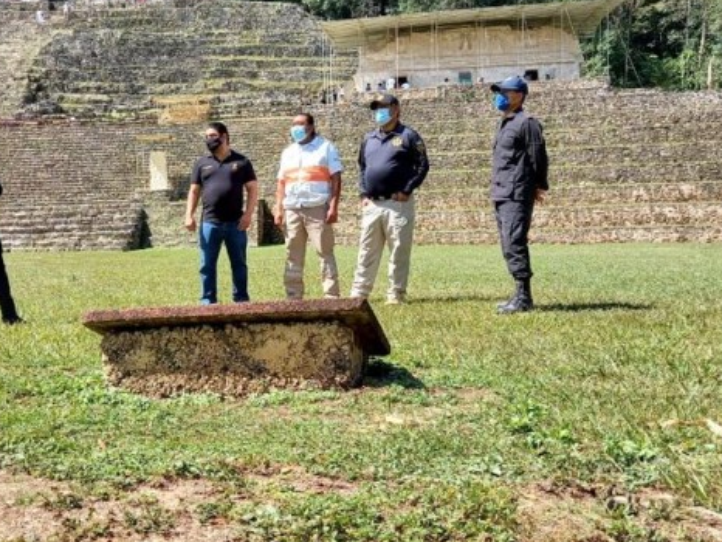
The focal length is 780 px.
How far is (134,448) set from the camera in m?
2.71

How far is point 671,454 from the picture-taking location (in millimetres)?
2665

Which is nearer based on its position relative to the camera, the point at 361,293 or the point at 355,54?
the point at 361,293

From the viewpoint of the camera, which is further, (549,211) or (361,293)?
(549,211)

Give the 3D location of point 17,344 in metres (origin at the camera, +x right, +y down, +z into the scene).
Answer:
(-2.16, 0.46, 4.69)

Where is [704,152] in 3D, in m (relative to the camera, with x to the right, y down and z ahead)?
(7.97, -2.76, 19.41)

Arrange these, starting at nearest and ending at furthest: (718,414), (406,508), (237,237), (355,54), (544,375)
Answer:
(406,508) < (718,414) < (544,375) < (237,237) < (355,54)

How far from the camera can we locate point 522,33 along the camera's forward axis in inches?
1216

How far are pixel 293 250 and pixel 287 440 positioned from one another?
11.3 feet

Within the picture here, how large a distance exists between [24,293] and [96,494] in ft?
21.9

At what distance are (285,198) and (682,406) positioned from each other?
374 centimetres

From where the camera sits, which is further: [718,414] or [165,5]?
[165,5]

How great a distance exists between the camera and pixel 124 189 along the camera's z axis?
22.0 metres

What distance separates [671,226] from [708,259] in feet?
17.8

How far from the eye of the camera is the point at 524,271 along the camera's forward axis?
593 centimetres

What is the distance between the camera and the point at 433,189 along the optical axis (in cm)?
1895

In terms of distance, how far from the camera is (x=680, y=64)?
40.9m

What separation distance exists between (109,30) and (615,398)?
41262mm

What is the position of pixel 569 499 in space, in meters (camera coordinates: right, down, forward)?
(0.61, 0.67, 2.35)

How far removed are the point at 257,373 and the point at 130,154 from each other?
22.7m

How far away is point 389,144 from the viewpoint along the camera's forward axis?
251 inches

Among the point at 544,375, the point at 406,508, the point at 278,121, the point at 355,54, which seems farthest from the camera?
the point at 355,54

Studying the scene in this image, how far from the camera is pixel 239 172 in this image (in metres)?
5.98
